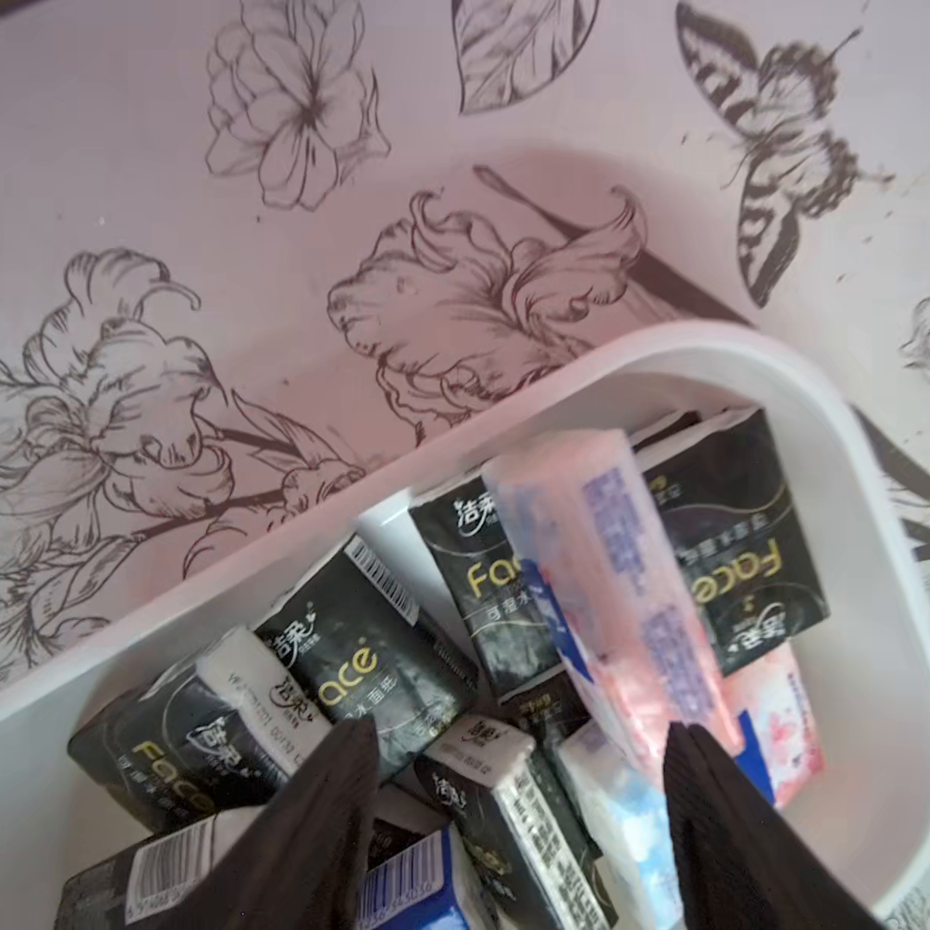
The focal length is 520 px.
If the gripper were to line up with the pink-and-white packet @ x=625, y=596, would it shift left or right?
Right.
How far into the scene is the pink-and-white packet @ x=625, y=596, counting from the camera? Give it in mm.
115 mm.
In the wrist cam, what up/down offset separates the end effector's pointing axis from the pink-and-white packet @ x=625, y=596? Give it in mm.
10 mm up.
